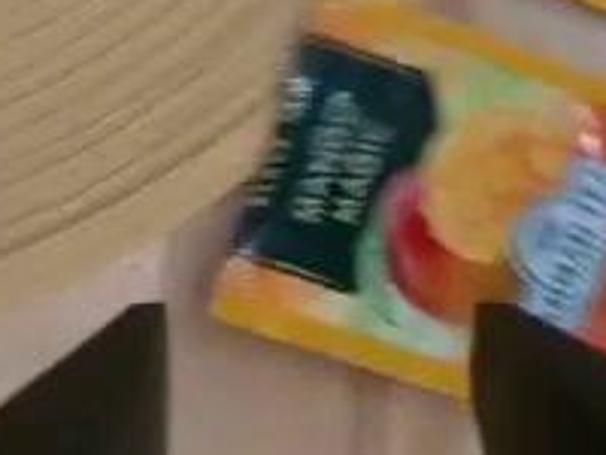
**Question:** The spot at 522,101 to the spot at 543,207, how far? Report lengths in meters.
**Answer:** 0.020

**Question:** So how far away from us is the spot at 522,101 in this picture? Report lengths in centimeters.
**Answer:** 18.5

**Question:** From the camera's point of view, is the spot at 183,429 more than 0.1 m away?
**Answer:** yep

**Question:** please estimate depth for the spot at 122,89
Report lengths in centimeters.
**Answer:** 18.2

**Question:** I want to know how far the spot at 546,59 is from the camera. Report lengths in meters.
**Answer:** 0.186

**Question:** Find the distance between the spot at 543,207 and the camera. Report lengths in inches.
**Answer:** 7.3

